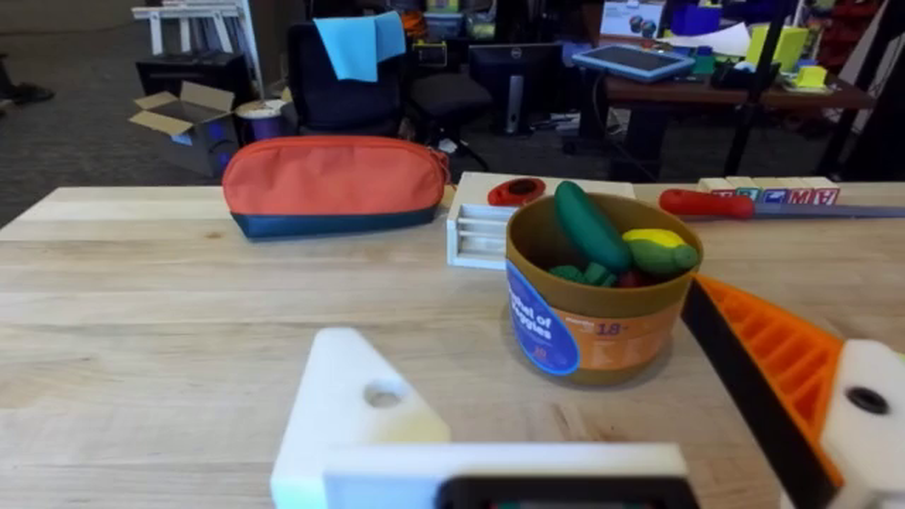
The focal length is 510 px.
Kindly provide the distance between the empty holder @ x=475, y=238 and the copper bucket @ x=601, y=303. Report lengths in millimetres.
206 millimeters

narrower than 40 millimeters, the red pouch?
Nope

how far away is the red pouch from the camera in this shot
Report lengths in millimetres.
547 millimeters

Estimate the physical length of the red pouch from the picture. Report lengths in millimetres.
239 millimeters

